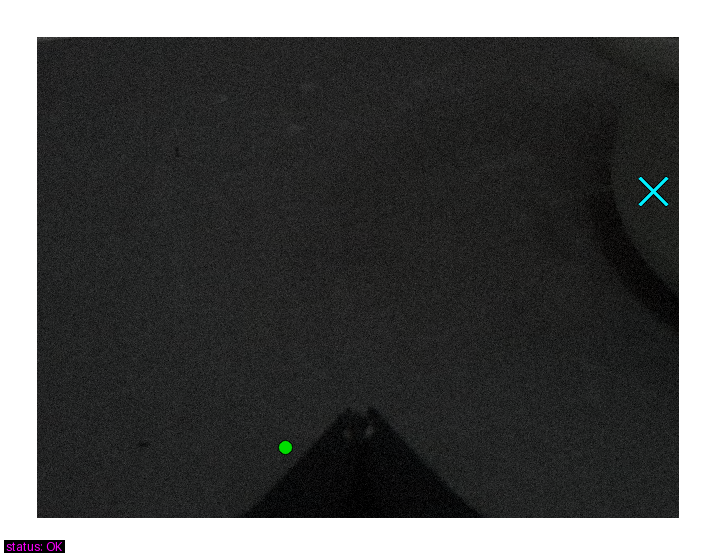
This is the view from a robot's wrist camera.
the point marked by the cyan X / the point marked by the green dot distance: 166 mm.
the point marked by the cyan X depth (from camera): 276 mm.
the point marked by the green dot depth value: 264 mm.
